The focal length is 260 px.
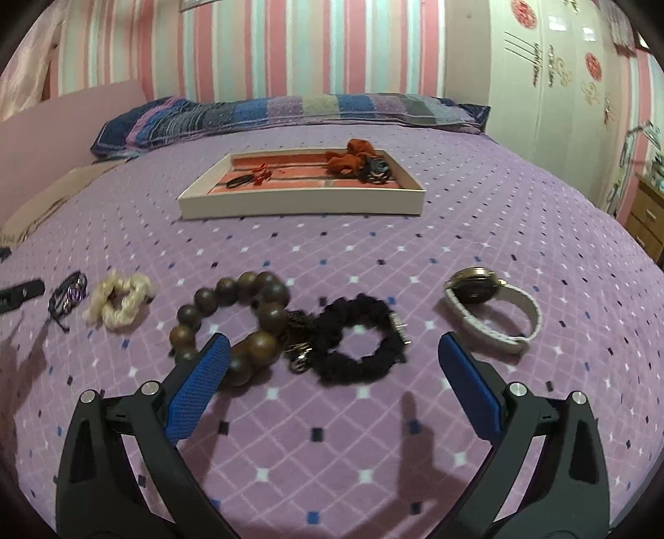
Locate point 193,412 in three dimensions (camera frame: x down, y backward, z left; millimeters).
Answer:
(51, -68, 48)

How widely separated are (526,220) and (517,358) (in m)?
0.289

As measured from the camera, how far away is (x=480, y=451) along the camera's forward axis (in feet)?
0.323

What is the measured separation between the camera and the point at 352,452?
0.108m

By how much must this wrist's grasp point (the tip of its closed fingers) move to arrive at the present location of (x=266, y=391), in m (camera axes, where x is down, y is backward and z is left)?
(0.040, -0.008, 0.040)

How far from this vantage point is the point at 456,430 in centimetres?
11.1

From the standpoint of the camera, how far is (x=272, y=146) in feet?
2.195

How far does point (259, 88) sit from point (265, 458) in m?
1.930

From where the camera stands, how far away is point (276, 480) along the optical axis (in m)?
0.096

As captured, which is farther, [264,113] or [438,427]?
[264,113]

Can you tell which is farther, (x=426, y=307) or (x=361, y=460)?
(x=426, y=307)

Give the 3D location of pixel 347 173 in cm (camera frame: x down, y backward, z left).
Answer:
(-16.3, -44.2, -2.9)

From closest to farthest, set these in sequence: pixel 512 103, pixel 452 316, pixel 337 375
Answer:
pixel 337 375, pixel 452 316, pixel 512 103

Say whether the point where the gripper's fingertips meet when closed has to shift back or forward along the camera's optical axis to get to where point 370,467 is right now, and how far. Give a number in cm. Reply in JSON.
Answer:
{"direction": "back", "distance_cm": 2.8}

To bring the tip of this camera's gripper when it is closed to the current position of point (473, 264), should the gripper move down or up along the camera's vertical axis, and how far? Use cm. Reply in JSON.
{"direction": "up", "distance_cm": 3.6}

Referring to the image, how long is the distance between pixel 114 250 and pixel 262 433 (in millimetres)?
321

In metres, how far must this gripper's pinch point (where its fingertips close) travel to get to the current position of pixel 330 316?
0.032

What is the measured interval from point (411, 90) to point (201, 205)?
1.802 metres

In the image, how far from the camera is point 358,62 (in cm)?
134.5

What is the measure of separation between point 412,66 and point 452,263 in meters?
1.833

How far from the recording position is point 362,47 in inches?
50.05

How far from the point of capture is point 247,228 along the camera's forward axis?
293 millimetres

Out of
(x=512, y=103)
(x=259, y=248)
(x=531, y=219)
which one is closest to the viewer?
(x=259, y=248)

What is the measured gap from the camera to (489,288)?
17.0 cm

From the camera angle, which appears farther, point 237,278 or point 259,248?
point 259,248

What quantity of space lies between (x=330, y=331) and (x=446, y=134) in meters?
1.146

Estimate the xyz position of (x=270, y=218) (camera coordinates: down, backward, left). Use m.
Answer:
(-0.057, -0.310, 0.076)
